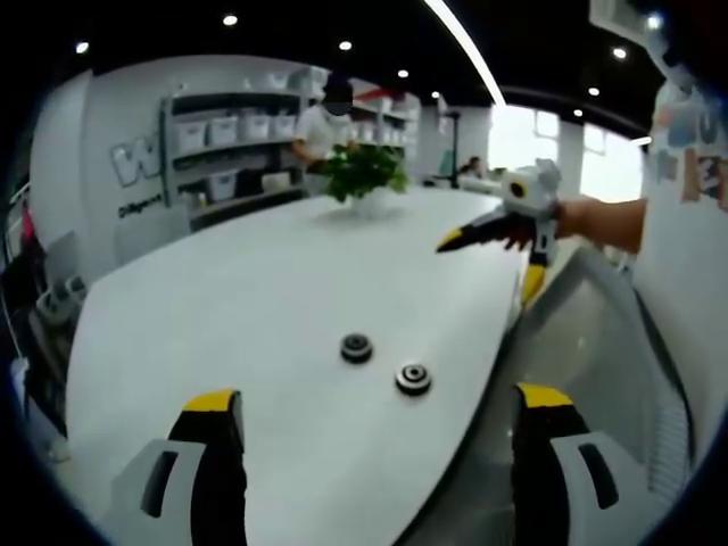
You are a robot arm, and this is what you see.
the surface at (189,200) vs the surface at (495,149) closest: The surface at (189,200)
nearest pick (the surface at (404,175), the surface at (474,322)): The surface at (474,322)
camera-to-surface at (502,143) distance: 3.7 m
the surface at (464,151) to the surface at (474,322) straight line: 4.9 m
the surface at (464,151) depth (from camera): 4.1 m
